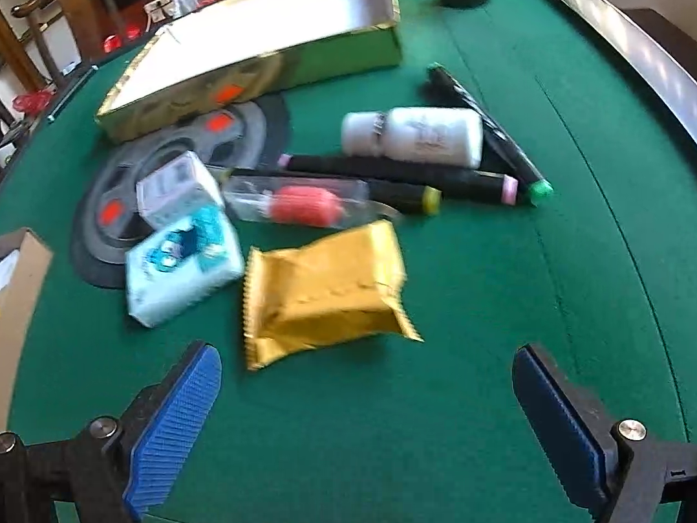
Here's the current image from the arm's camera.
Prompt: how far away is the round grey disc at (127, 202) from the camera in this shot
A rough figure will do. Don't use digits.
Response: Twenty-nine centimetres.

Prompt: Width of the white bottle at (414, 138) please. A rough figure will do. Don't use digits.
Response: Three centimetres.

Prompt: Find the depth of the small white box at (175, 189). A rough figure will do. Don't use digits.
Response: Twenty-three centimetres.

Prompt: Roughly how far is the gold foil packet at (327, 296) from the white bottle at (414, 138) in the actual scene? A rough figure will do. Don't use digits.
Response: Ten centimetres.

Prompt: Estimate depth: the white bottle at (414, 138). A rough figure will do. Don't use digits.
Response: Twenty-one centimetres.

